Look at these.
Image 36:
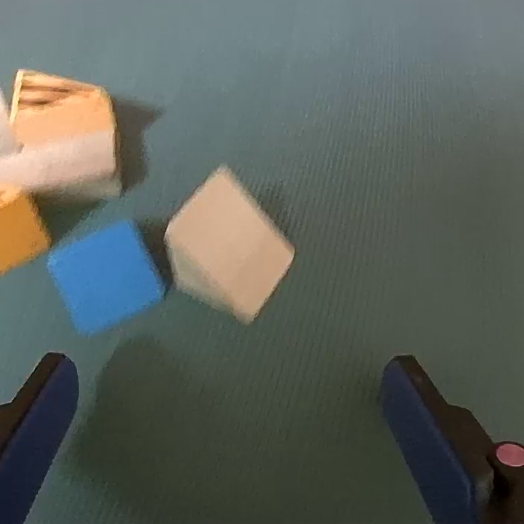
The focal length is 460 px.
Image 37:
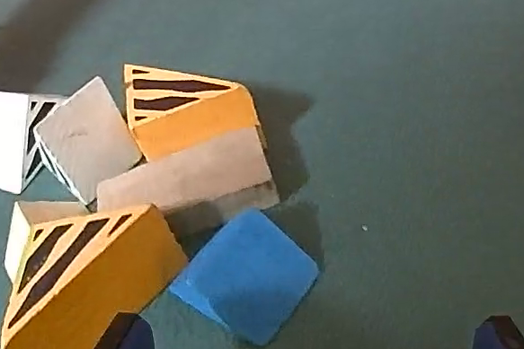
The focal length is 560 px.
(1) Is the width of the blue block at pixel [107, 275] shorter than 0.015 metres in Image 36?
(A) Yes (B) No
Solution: (B) No
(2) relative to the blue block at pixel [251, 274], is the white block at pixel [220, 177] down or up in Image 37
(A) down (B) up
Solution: (B) up
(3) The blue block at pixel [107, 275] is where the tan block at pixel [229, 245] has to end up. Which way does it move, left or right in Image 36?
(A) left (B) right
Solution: (A) left
